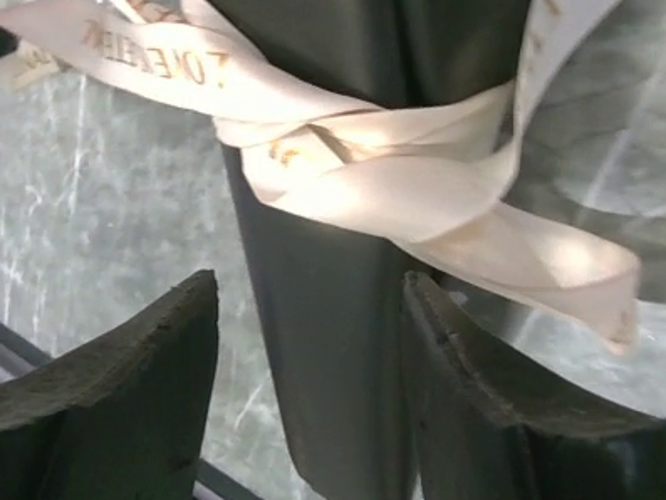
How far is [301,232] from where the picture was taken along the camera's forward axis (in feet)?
0.613

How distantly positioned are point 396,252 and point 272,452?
0.596ft

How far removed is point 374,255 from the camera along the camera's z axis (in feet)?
0.576

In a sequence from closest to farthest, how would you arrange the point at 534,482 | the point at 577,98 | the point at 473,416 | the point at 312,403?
1. the point at 534,482
2. the point at 473,416
3. the point at 577,98
4. the point at 312,403

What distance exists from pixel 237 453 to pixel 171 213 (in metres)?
0.127

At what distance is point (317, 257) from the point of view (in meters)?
0.187

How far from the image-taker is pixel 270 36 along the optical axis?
0.161 m

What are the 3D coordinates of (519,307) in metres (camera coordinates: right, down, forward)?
(0.060, 0.018, 0.214)

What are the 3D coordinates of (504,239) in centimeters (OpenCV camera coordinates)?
(4.3, -0.3, 16.5)

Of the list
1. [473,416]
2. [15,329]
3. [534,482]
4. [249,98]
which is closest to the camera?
[534,482]

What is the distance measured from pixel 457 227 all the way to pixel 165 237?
224 mm

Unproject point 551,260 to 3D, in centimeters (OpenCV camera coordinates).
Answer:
(5.4, 0.3, 16.5)

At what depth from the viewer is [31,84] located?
42.0 cm

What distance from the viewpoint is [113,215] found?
381 millimetres

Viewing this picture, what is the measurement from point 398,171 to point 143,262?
247 millimetres

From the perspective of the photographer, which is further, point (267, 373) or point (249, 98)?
point (267, 373)

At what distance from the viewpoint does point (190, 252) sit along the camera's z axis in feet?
1.100

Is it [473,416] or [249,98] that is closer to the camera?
[473,416]

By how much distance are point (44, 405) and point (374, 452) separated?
151mm

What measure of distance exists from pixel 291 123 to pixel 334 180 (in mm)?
17

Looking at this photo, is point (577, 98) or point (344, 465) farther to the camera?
point (344, 465)

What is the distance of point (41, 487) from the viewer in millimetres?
62

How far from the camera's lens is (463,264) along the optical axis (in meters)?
0.162
